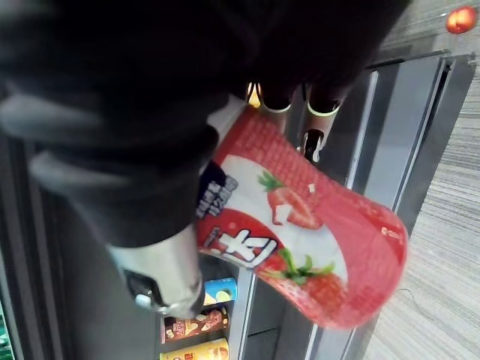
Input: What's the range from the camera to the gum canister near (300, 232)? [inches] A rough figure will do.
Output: approximately 3in
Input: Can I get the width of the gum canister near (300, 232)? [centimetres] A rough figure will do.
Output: approximately 5cm
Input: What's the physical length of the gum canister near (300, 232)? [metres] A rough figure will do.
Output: approximately 0.08m
